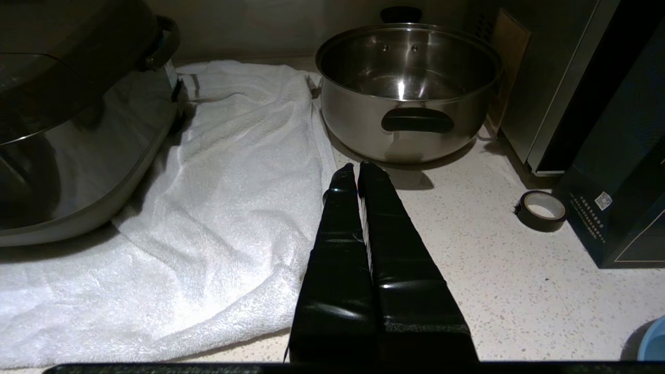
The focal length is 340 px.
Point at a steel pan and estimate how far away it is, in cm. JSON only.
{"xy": [408, 88], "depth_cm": 55.9}
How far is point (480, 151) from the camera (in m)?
0.49
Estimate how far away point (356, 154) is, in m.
0.49
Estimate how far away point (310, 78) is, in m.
0.59
